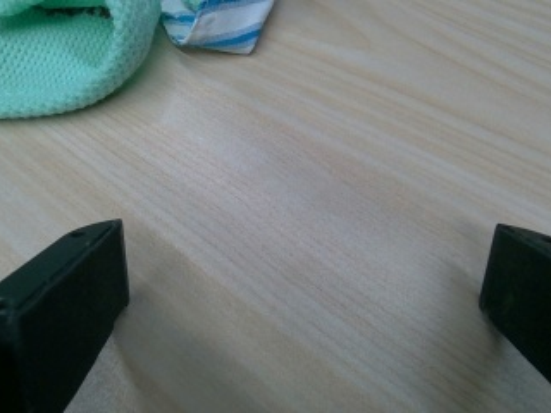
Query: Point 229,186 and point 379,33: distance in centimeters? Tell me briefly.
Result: My estimate is 8.8 cm.
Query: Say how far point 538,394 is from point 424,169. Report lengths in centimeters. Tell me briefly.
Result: Estimated: 6.5 cm.
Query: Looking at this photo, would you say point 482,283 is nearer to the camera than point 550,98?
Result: Yes
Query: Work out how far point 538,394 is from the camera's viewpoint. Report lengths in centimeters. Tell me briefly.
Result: 9.0 cm.
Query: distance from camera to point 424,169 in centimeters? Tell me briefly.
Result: Close to 11.8 cm.
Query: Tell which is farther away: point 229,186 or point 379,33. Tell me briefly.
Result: That would be point 379,33.
